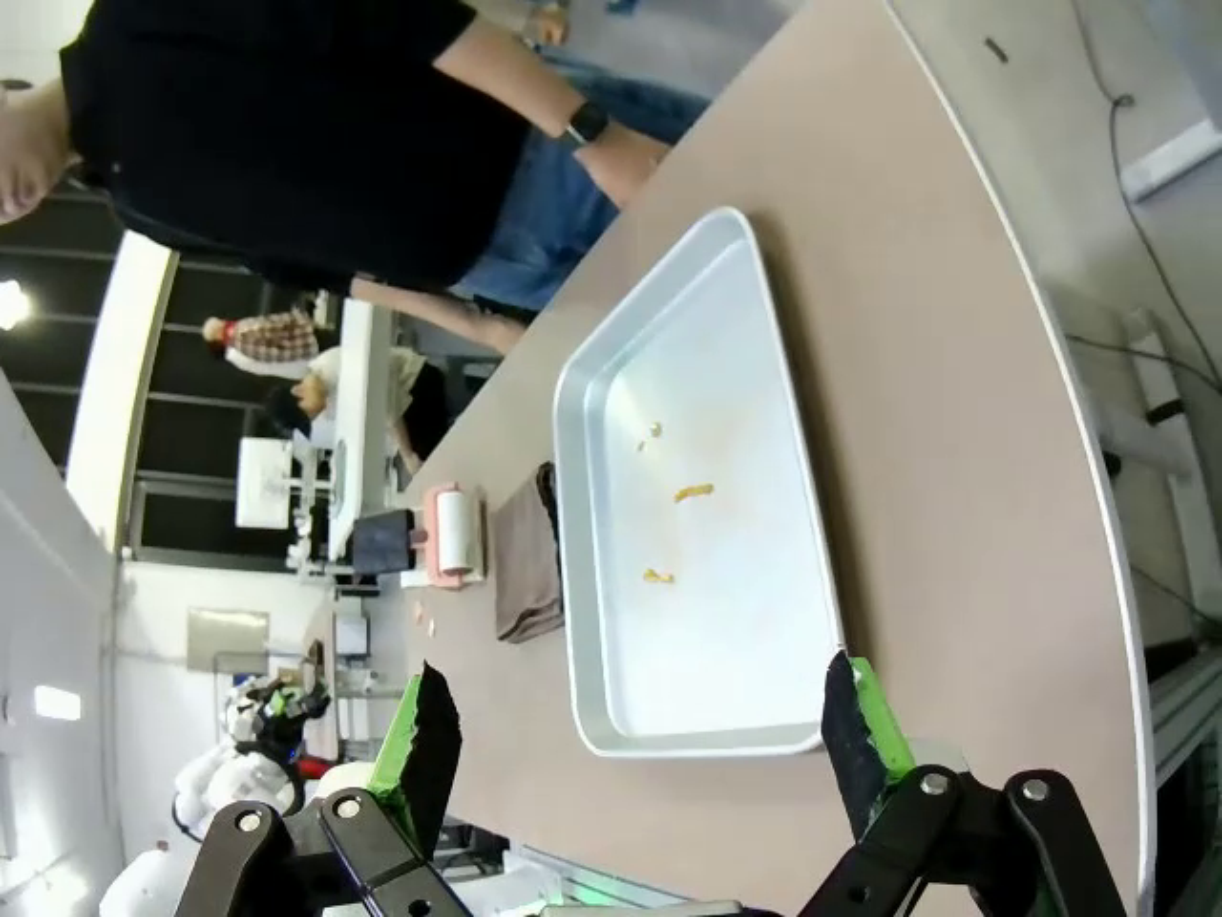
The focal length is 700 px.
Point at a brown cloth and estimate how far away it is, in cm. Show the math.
Location: (524, 524)
Edges: (524, 485), (530, 637)
Size in pixels = √((530 - 524)² + (637 - 485)²) = 152 px
True size ≈ 16.9 cm
Depth = focal length · true size / size in pixels = 700 · 16.9 / 152 = 77.8 cm
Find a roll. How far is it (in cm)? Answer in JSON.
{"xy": [451, 505], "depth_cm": 87.9}
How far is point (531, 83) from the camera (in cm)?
63.8
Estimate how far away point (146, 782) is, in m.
3.923
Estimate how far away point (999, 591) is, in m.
0.286
